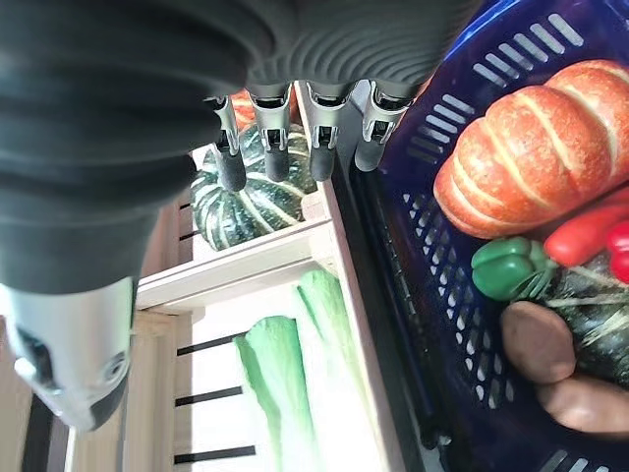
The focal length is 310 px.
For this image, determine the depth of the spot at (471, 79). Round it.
14 in.
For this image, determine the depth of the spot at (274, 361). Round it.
13 in.
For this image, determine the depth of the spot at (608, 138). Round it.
10 in.
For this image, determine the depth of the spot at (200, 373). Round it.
17 in.
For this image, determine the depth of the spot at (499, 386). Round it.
12 in.
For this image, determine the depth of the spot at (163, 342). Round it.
18 in.
